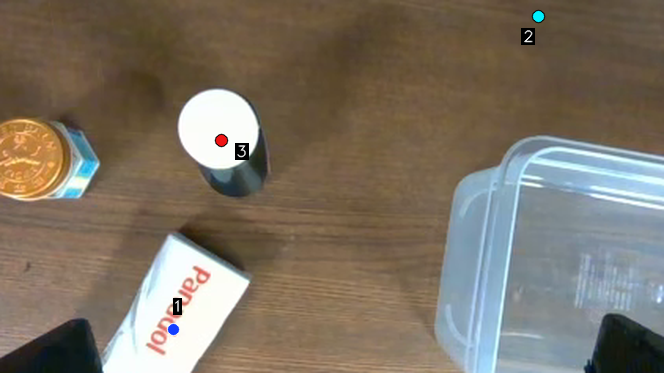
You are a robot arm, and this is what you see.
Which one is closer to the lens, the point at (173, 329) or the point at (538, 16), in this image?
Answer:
point at (173, 329)
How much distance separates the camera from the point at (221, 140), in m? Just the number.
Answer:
0.199
